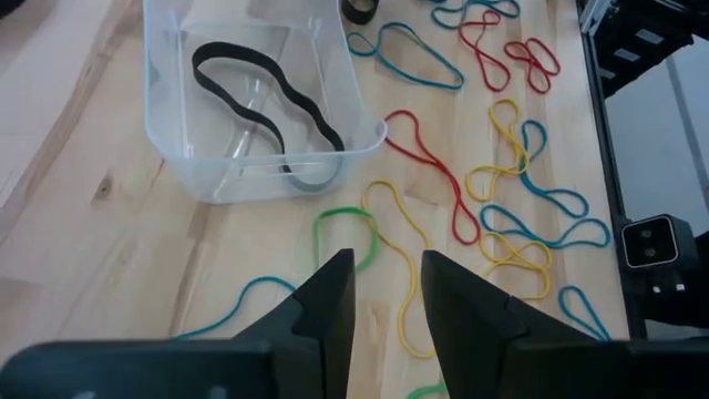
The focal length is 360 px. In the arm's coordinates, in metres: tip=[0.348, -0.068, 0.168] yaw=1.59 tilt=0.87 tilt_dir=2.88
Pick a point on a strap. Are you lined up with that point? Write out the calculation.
Strap: pixel (217, 49)
Where the gripper would land if lowered vertically: (300, 332)
Gap right in the image ≈ -0.090 m
Gap up in the image ≈ 0.214 m
Image right, in the arm's axes = (cos(yaw), sin(yaw)) = (cos(1.59), sin(1.59)) = (-0.019, 1.000)
Image up, in the arm's axes = (-sin(yaw), cos(yaw)) = (-1.000, -0.019)
Move = gap right × image right + gap up × image up = -0.090 × (-0.019, 1.000) + 0.214 × (-1.000, -0.019) = (-0.212, -0.094) m
Goal = tip + move = (0.348, -0.068) + (-0.212, -0.094) = (0.136, -0.162) m
Length of the move = √((-0.212)² + (-0.094)²) = 0.232 m
Lined up (within 0.02 m)? 0.232 ≥ 0.02, so no
